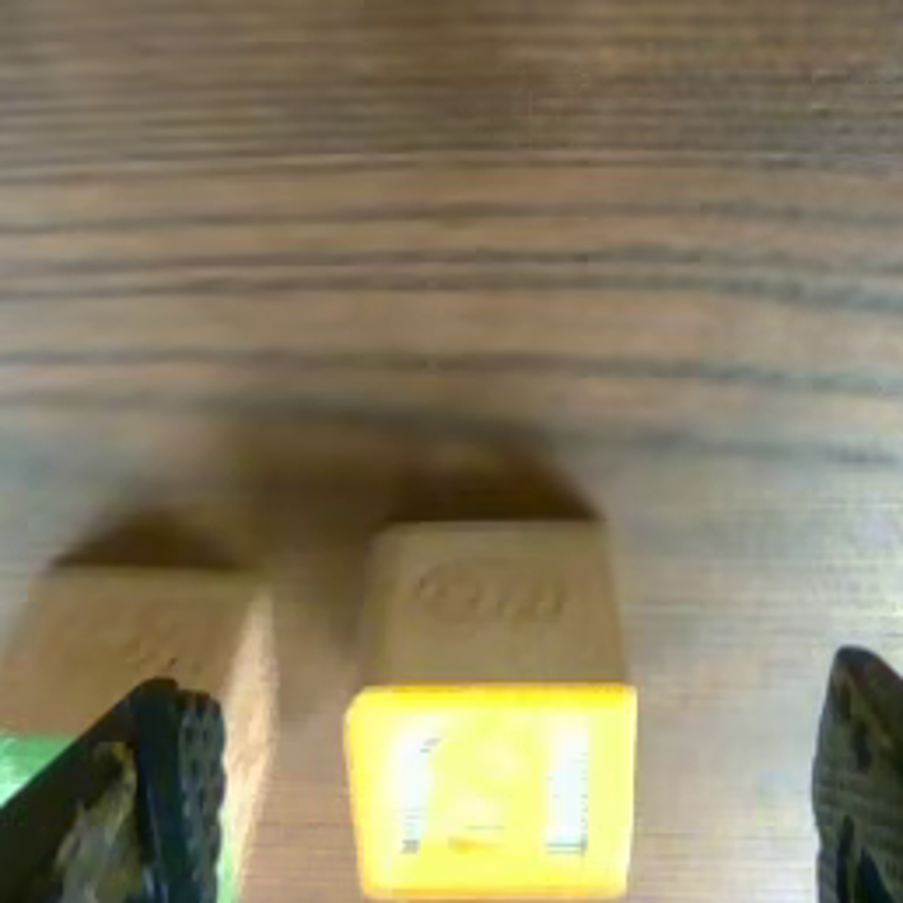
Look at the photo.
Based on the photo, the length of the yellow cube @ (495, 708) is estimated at 0.043 m.
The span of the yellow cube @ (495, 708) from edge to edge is 0.031 m.
